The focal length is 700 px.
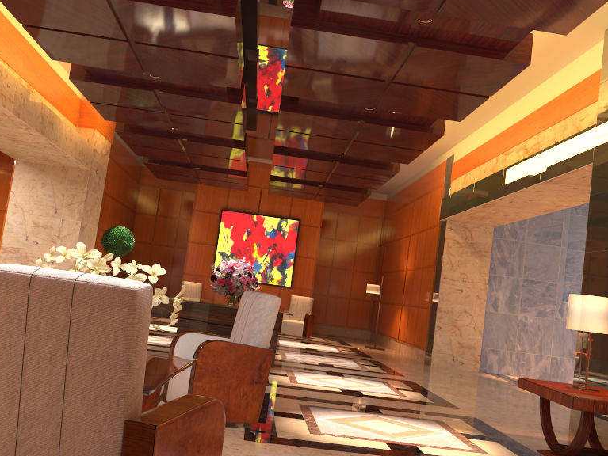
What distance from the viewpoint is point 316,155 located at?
11888 mm

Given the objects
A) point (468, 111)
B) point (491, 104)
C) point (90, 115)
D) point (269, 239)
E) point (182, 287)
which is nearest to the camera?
point (182, 287)

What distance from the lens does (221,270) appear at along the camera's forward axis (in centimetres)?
928

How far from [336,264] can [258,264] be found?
317cm

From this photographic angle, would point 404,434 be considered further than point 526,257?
No

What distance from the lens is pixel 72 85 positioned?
12.3 m

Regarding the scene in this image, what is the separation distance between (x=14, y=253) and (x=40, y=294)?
11.4 metres

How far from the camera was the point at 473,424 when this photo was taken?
651cm

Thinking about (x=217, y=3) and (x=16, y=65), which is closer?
(x=217, y=3)

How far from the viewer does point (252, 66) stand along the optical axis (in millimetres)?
10178

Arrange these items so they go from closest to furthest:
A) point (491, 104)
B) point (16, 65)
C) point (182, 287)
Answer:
point (182, 287)
point (16, 65)
point (491, 104)

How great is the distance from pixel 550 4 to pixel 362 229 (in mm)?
15091

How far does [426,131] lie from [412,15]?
3428mm

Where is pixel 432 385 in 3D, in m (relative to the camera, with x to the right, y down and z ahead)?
(1.74, 2.14, 9.50)

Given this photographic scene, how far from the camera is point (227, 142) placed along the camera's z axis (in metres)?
11.8

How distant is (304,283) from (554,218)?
6.53 meters

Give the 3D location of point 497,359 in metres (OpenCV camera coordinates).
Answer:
(3.63, 2.48, 13.13)

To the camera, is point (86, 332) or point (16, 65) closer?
point (86, 332)

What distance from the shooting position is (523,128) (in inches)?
381

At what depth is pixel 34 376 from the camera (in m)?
2.08

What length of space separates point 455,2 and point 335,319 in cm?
1515

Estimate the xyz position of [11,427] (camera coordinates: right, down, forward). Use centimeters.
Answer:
(-87, 59, 210)

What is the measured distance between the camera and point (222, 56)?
7173mm
